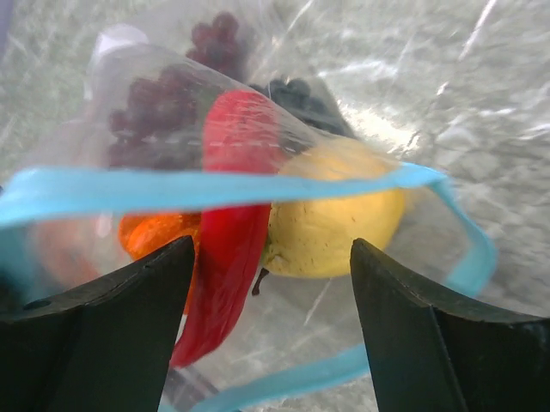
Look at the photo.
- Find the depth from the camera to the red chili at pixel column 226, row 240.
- About 5.8 inches
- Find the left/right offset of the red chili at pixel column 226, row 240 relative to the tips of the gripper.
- Left 0.7 inches
